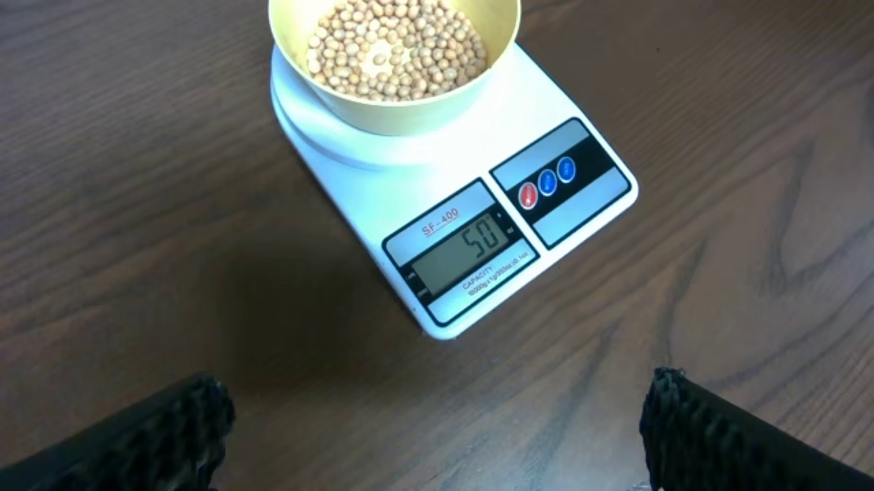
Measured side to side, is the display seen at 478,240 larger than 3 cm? no
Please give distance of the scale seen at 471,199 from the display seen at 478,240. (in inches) about 0.9 in
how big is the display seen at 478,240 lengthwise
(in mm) about 51 mm
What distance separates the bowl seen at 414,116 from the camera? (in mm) about 215 mm
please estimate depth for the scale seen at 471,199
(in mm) about 245 mm
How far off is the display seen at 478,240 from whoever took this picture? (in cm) about 23.9 cm
